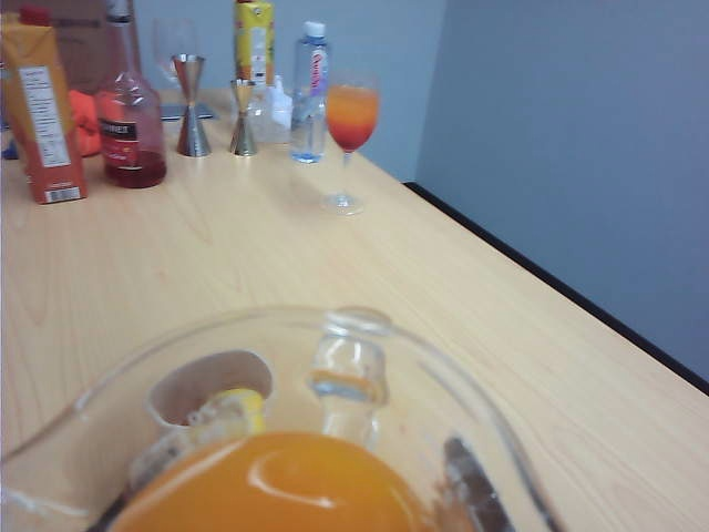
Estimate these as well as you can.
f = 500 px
[request] What's the orange juice located at x=352, y=105's width? Answer in centimeters. Just the number.
[reply] 7.1
[request] Please report the distance between the lens and the orange juice located at x=352, y=105. Answer in centimeters. Just the number.
[reply] 71.6
